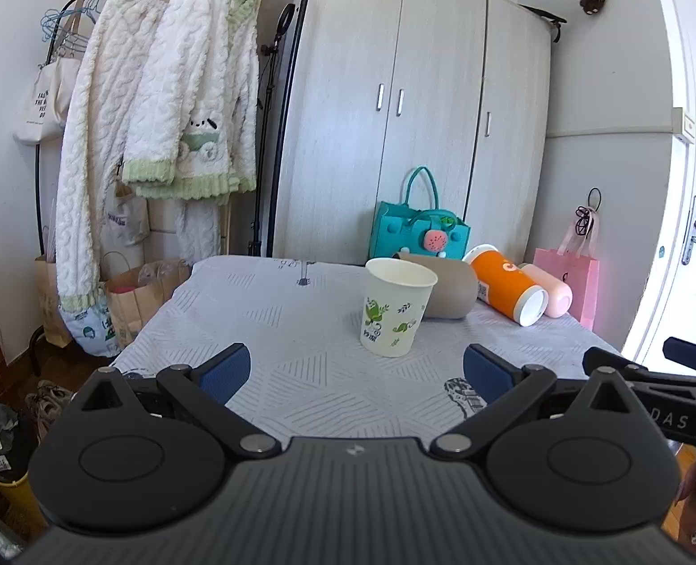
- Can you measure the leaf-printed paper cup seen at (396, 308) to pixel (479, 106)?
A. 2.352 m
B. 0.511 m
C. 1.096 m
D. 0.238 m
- C
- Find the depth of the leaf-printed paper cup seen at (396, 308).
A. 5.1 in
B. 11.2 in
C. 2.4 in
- B
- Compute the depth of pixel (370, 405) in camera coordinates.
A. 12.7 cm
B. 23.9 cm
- B
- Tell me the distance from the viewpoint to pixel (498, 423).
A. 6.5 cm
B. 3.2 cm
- A
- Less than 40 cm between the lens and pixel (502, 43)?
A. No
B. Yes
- A
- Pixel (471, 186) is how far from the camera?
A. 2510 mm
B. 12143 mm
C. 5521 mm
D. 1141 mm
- D
